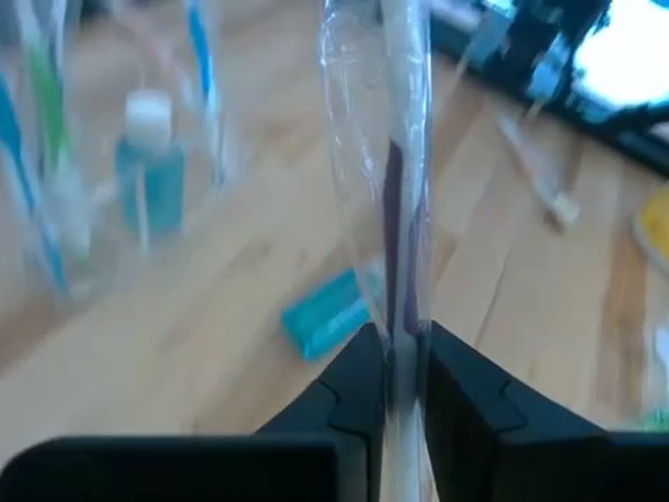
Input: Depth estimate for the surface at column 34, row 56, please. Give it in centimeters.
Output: ~22.0 cm.
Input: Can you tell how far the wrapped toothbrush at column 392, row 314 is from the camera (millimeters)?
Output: ~83 mm.
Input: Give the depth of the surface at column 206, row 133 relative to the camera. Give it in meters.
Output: ~0.383 m.
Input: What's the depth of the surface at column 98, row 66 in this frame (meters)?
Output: ~0.400 m.
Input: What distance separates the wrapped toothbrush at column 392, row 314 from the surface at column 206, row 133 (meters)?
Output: ~0.339 m.
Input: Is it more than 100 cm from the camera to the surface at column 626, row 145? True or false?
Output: False.
